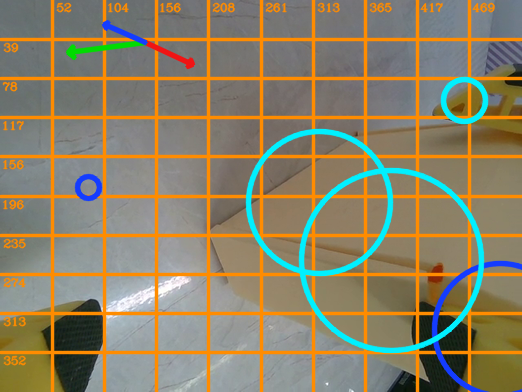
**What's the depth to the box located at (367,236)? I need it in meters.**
Approx. 0.115 m

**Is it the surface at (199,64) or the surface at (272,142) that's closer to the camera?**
The surface at (199,64)

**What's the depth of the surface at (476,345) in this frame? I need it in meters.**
Approx. 0.069 m

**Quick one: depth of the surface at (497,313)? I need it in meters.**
Approx. 0.080 m

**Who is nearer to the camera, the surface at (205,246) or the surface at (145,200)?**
The surface at (145,200)

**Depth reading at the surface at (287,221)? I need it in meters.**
Approx. 0.144 m

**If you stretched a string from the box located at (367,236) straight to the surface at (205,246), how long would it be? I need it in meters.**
Approx. 0.080 m

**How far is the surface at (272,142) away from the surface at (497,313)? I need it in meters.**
Approx. 0.130 m

